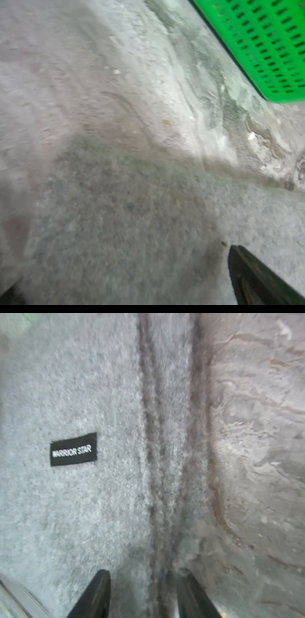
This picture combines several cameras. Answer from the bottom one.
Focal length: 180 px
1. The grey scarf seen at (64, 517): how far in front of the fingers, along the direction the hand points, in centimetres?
about 3.8 centimetres
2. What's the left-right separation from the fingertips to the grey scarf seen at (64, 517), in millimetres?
left: 59 millimetres
